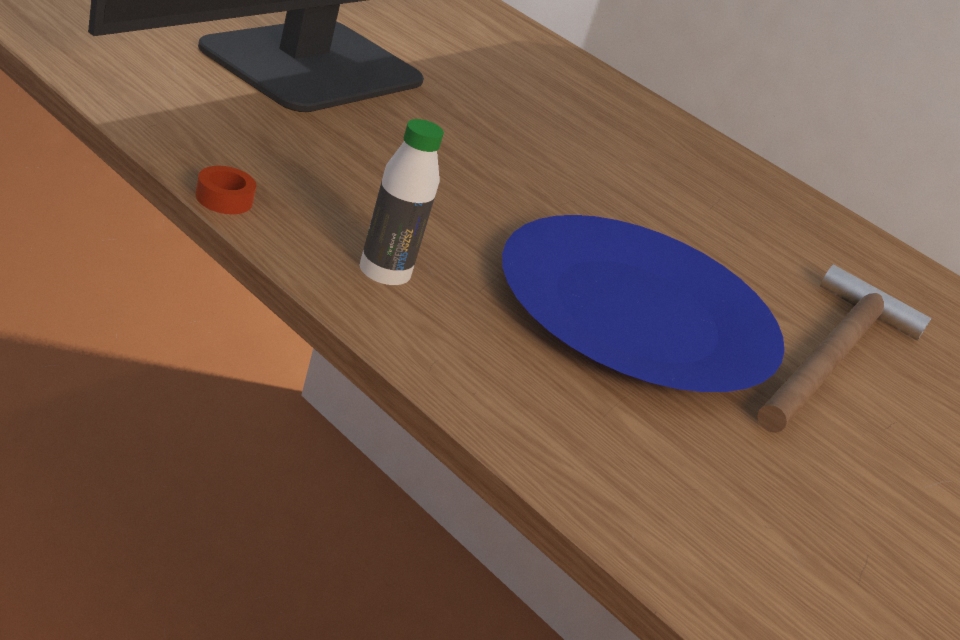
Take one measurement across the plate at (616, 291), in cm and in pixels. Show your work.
Actual size ≈ 26.7 cm
Endpoints: (506, 242), (780, 364)
Size in the image = √((780 − 506)² + (364 − 242)²) = 300 px
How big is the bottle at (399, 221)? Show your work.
Actual size ≈ 14.3 cm
Endpoints: (382, 283), (427, 121)
Size in the image = √((427 − 382)² + (283 − 121)²) = 168 px
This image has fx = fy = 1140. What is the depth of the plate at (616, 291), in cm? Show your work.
Distance = focal length × actual size ÷ size in the image = 1140 × 26.7 ÷ 300 = 101.5 cm
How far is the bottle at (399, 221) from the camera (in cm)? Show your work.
Distance = focal length × actual size ÷ size in the image = 1140 × 14.3 ÷ 168 = 97.0 cm
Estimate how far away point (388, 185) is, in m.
0.920
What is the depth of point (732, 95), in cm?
145.4
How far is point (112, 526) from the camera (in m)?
1.838
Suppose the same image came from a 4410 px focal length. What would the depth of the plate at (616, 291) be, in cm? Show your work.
Distance = focal length × actual size ÷ size in the image = 4410 × 26.7 ÷ 300 = 392.5 cm
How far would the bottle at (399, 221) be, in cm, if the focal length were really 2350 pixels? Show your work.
Distance = focal length × actual size ÷ size in the image = 2350 × 14.3 ÷ 168 = 200.0 cm
